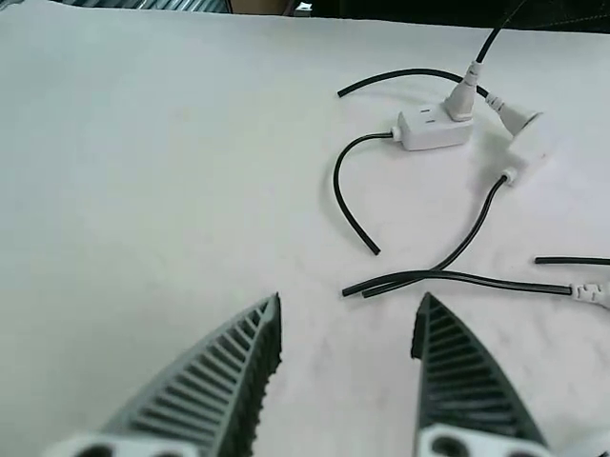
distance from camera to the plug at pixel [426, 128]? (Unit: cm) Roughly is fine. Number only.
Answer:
30
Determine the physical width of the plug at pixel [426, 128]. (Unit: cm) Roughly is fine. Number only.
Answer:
3
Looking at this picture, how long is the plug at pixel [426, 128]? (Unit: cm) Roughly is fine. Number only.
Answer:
6
